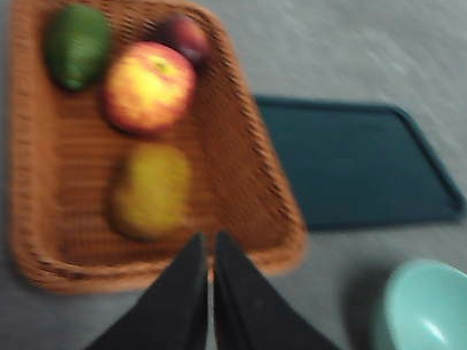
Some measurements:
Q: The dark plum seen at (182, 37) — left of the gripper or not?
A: Yes
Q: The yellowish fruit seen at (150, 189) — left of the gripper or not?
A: Yes
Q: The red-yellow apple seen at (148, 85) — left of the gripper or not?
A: Yes
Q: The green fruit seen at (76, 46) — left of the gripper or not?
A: Yes
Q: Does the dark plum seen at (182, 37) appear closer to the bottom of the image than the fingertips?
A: No.
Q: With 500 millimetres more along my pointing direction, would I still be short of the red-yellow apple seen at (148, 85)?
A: No
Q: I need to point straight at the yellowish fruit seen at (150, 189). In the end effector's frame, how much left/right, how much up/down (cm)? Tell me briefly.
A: Move 4.2 centimetres left and 9.4 centimetres down.
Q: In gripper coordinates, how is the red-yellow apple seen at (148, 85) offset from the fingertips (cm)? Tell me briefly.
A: Move 4.9 centimetres left, 4.1 centimetres down and 27.7 centimetres forward.
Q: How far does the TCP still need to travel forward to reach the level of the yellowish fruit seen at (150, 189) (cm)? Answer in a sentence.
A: Projected onto the approach axis, the distance from the fingertips to the yellowish fruit seen at (150, 189) comes to 20.8 centimetres.
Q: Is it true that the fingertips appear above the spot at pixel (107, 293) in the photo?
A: Yes.
